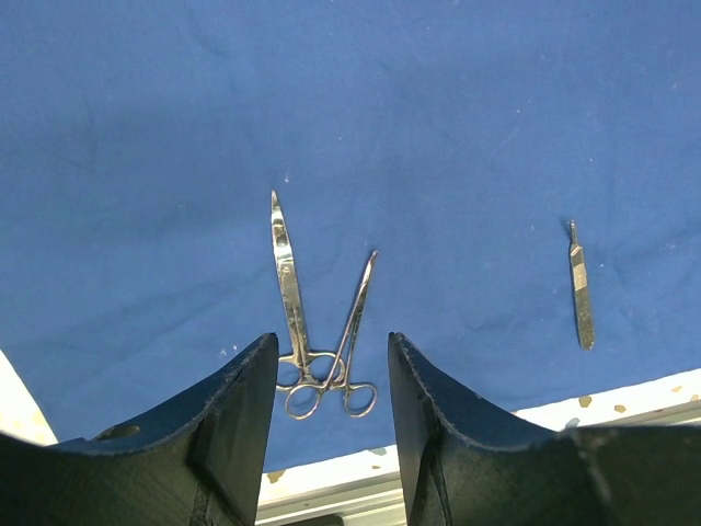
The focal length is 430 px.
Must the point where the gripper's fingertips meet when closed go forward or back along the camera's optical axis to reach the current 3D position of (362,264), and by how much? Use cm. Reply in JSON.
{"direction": "forward", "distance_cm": 11.7}

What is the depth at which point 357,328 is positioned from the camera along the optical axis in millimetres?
282

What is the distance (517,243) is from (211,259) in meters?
0.188

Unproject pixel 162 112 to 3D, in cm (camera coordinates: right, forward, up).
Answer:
(-10.0, 21.6, 7.9)

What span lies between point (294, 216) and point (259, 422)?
15.4 cm

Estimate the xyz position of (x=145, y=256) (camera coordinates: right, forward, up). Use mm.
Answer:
(-122, 244, 5)

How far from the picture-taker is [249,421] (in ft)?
0.327

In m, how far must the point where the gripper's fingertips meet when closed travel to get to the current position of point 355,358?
0.149

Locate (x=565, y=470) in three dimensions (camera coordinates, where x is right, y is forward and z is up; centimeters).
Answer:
(1.7, 3.5, -1.7)

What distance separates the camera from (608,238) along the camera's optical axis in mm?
277

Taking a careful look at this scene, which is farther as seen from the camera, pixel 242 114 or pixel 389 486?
pixel 389 486

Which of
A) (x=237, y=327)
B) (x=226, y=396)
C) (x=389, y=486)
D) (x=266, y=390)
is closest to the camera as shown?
(x=226, y=396)

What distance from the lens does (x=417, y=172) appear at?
0.246 meters

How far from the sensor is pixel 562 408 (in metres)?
0.349

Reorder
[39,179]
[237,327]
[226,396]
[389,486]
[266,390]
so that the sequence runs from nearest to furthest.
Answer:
[226,396] → [266,390] → [39,179] → [237,327] → [389,486]

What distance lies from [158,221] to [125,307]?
0.193ft

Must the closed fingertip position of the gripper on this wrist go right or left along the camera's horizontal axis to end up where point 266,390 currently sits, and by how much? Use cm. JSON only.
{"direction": "left", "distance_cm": 1.8}

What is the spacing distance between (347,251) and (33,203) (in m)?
0.172

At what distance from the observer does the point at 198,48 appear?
0.207 metres

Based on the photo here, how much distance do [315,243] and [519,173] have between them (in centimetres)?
12.8

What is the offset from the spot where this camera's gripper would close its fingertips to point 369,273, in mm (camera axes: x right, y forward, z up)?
(16, 119, 20)

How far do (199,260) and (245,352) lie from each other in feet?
0.470

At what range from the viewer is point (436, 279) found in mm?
274

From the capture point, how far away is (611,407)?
1.178ft

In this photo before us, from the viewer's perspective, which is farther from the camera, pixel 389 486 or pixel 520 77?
pixel 389 486

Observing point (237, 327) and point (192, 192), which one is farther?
point (237, 327)

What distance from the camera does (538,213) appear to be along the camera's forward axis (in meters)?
0.264
